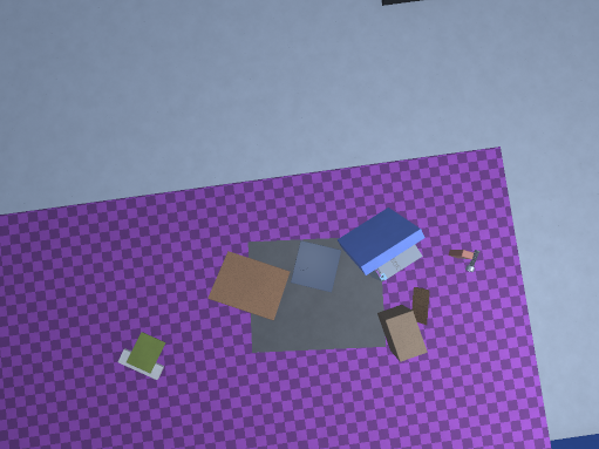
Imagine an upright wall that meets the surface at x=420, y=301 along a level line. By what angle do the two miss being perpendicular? 69°
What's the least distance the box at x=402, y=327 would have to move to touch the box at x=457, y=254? 16.6cm
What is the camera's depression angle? 87°
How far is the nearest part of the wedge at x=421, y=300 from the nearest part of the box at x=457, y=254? 10.2cm
